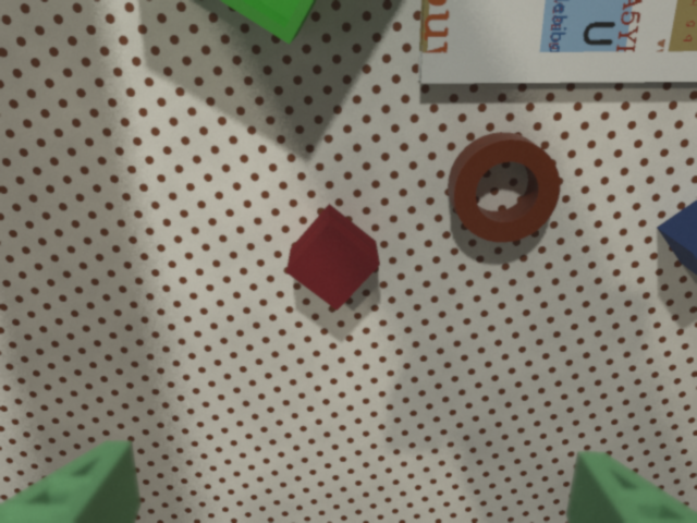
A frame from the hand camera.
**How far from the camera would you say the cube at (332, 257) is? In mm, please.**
318

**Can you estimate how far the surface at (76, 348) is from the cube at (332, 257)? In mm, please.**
170

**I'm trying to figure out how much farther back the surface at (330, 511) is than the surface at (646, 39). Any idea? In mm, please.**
123

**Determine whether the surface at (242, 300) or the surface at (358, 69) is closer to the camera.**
surface at (358, 69)

